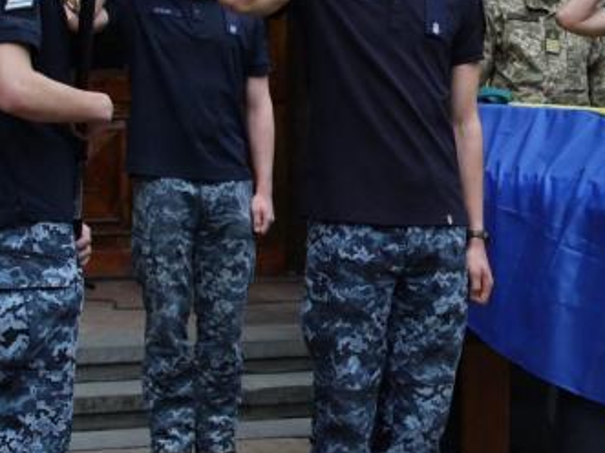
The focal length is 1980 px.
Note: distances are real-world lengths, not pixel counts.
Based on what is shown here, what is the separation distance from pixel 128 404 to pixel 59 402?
3816 millimetres

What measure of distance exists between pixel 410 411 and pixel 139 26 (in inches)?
112

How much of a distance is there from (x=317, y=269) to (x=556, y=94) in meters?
4.10

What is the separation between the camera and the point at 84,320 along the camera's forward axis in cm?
1087

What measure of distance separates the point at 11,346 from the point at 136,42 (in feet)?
9.79

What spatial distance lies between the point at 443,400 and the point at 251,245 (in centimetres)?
242

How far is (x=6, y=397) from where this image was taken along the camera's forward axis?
5482 mm

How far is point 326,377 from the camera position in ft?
19.2

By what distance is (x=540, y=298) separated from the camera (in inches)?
277

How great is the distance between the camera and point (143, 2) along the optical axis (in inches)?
323

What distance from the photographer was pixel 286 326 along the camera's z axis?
10.6 meters

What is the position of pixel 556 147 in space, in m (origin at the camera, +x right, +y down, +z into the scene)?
(0.94, -0.29, 7.30)

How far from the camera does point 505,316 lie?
7.32 metres

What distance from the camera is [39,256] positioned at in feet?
17.9

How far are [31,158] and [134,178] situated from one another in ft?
9.05

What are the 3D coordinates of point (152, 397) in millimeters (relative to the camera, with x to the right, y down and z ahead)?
(-601, 690, 8183)

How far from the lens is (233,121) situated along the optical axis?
8220 mm

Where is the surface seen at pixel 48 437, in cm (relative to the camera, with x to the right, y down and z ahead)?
(-68, 57, 552)
